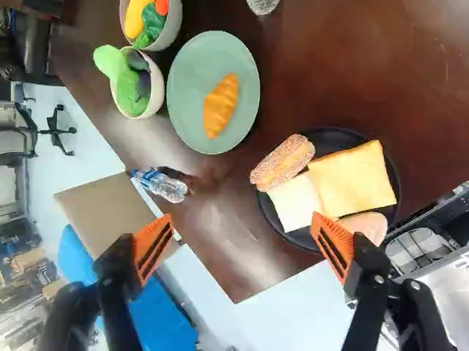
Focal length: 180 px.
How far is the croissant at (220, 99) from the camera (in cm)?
37.4
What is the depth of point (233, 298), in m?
0.536
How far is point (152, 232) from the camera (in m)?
0.147
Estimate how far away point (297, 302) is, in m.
1.324
